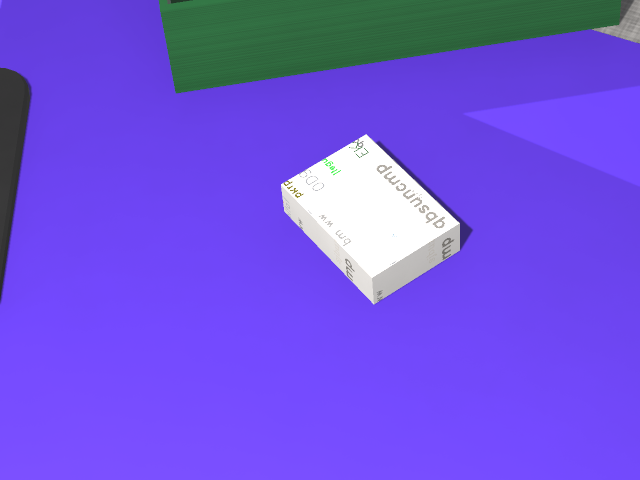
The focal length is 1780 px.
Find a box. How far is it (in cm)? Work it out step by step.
Location: (371, 218)
Endpoints: (318, 162), (424, 272)
Apparent span = √((424 - 318)² + (272 - 162)²) = 153 px
Real span ≈ 9.7 cm
Distance = focal length · real span / apparent span = 1780 · 9.7 / 153 = 112.8 cm
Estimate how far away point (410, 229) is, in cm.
105.5
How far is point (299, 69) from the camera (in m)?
1.177
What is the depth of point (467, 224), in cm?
109.0
